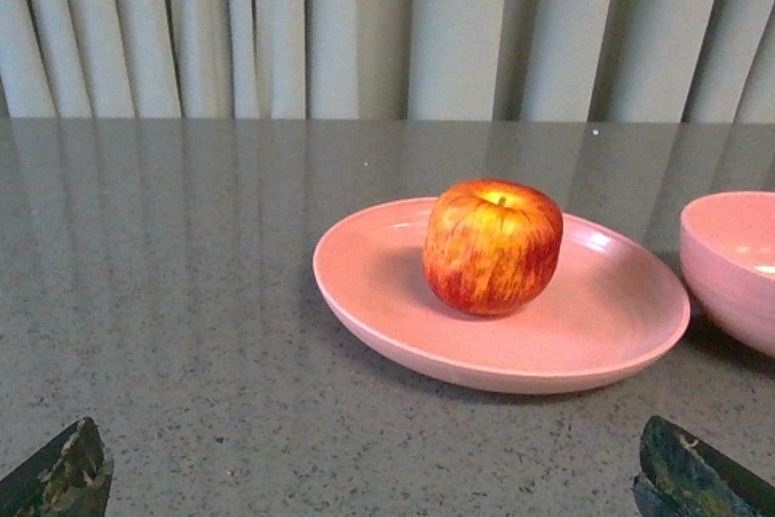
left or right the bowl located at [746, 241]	Right.
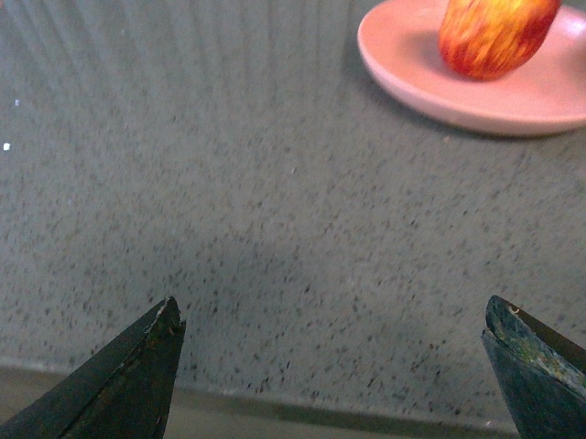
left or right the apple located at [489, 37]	Right.
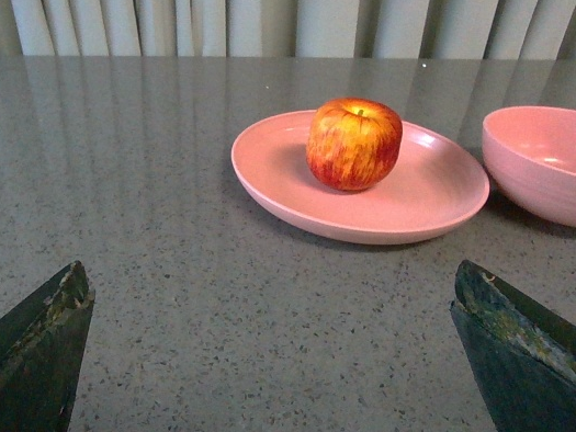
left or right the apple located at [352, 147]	Right.
